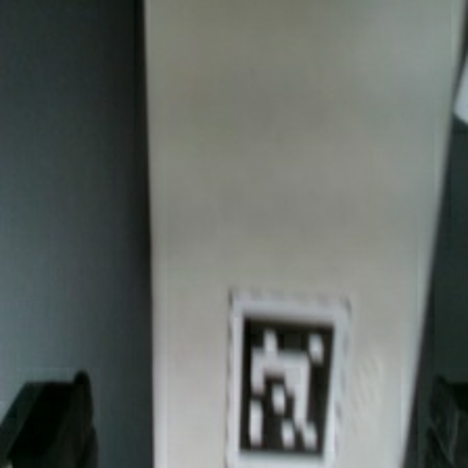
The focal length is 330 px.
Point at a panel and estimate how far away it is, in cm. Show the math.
Pixel: (283, 189)
Edge pixels: (153, 233), (433, 233)
Size in pixels = 433 − 153 = 280 px
Real size ≈ 6.0 cm
Depth = focal length × real size ÷ size in pixels = 330 × 6.0 ÷ 280 = 7.1 cm
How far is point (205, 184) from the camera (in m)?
0.069
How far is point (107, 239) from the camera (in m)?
0.101
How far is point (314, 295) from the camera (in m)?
0.073
